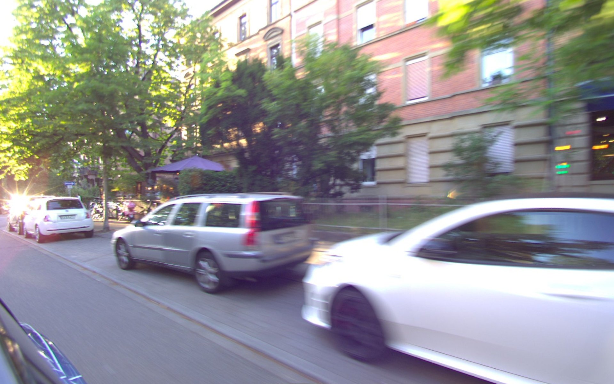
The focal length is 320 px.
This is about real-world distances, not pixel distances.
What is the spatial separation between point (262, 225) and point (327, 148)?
699 cm

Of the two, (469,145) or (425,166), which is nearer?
(469,145)

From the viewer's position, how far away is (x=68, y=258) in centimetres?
793

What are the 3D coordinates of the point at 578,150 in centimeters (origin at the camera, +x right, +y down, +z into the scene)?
(882, -125, 1019)

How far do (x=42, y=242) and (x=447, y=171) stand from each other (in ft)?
50.6

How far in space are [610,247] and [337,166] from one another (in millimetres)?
10480

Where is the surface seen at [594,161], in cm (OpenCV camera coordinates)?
(986, -97, 1078)

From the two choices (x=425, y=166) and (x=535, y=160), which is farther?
(x=425, y=166)

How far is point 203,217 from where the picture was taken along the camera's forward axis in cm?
502

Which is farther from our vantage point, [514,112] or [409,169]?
[409,169]

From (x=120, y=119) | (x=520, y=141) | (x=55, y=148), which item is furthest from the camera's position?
(x=55, y=148)

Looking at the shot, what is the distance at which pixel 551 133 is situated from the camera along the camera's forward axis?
37.3 ft

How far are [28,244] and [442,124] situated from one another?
16353mm

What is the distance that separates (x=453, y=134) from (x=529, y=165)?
117 inches

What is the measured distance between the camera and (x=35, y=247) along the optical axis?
10022mm

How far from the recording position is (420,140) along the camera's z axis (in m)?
14.7

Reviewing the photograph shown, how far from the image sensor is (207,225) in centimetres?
509

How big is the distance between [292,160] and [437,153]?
638 cm

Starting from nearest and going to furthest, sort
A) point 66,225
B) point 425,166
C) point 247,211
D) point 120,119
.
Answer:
1. point 247,211
2. point 66,225
3. point 120,119
4. point 425,166

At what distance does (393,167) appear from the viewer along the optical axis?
1524cm

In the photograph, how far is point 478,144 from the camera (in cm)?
1089

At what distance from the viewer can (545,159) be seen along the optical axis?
37.3ft

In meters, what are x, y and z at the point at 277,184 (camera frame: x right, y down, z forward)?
(-0.92, -0.23, 11.71)
